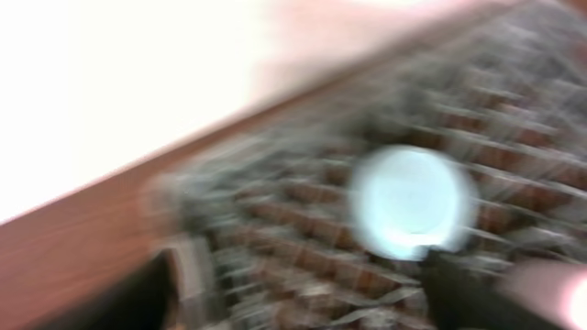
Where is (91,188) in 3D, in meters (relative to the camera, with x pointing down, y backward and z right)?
(0.043, -0.514, -0.347)

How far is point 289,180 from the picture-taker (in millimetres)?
397

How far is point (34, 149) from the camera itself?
0.39 meters

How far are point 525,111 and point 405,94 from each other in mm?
144

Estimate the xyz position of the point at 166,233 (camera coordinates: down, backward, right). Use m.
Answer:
(0.105, -0.445, -0.187)

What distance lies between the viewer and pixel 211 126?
46.0 cm

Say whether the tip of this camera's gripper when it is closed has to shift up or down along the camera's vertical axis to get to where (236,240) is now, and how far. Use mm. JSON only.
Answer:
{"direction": "down", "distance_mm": 64}

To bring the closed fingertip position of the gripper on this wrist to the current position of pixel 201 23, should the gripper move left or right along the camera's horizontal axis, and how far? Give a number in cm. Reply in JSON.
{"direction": "left", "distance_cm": 9.3}

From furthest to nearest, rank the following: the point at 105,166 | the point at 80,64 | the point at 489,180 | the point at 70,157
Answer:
the point at 105,166 → the point at 70,157 → the point at 489,180 → the point at 80,64

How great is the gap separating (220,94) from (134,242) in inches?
10.43

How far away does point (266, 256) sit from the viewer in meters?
0.38

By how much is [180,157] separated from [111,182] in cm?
13.6

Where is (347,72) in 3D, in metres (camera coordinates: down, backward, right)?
(-0.134, -0.438, 0.083)

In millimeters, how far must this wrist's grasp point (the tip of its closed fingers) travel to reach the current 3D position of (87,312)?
54

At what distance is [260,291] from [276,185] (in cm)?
13.2

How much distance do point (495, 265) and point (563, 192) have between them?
0.11 meters

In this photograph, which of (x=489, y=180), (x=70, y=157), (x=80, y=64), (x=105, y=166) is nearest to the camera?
(x=80, y=64)

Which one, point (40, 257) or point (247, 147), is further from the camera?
point (40, 257)

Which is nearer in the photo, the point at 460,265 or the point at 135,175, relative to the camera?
the point at 460,265

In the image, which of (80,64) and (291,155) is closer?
(80,64)

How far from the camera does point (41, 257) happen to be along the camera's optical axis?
49.1 cm

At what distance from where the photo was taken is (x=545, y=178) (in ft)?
1.09

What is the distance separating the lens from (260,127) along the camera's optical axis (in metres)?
0.47

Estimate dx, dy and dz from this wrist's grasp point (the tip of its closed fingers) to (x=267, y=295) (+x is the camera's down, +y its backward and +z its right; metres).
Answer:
(0.124, -0.263, -0.028)

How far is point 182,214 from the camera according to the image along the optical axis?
0.44 m

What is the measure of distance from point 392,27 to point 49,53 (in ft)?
1.29

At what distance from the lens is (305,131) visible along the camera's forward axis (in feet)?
1.17
